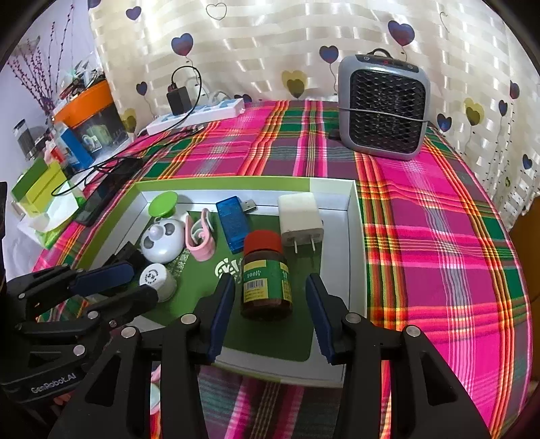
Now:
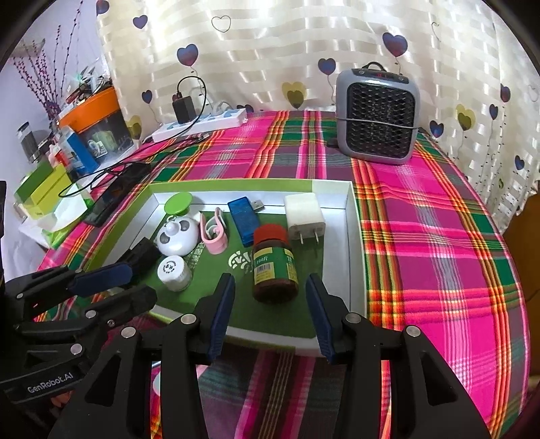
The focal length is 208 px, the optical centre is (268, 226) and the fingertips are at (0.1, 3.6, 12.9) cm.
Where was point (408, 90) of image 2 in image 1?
[418, 79]
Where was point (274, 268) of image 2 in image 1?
[268, 286]
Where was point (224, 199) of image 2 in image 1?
[214, 199]
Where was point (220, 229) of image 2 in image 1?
[206, 233]
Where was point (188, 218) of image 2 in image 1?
[174, 221]
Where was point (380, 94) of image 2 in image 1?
[387, 82]
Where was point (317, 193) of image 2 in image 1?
[315, 193]
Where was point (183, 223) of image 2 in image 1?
[167, 226]
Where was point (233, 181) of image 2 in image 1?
[224, 179]
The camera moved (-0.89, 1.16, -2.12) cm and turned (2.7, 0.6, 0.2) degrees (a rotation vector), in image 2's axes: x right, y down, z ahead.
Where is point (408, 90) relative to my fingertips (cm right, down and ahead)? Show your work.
Same point in image 1: (418, 79)
Lens distortion: too large to triangulate
Depth by eye ~ 16.9 cm
Right of the camera ~ 17.1 cm
Down from the camera ~ -16.6 cm
From the fingertips = (right, down, depth) - fingertips = (17.1, -16.6, 16.9) - (0.1, 3.6, 12.9) = (17.0, -20.2, 4.0) cm
Between the fingers? no
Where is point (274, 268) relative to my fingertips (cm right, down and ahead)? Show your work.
Same point in image 1: (268, 286)
Lens distortion: small
Corrected for the turn = (268, 286) rotated by (-2.7, -0.6, -0.2) degrees = (266, 297)
Shift in y = 297 - 268 = 29 px
Pixels from centre = 297 - 226 = 71 px
Depth = (focal length * move down - pixels from centre * move ahead) / shift = (208 * 1.16 - 71 * (-2.12)) / 29 = (241.28 - (-150.52)) / 29 = 391.8 / 29 = 13.5 cm
Right of the camera = (x - centre x) * depth / focal length = (274 - 268) * 13.5 / 208 = 0.4 cm
Down from the camera = (y - centre y) * depth / focal length = (268 - 226) * 13.5 / 208 = 2.7 cm
From the fingertips = (right, down, depth) - fingertips = (0.4, 2.7, 13.5) - (0.1, 3.6, 12.9) = (0.3, -0.9, 0.6) cm
Between the fingers? maybe
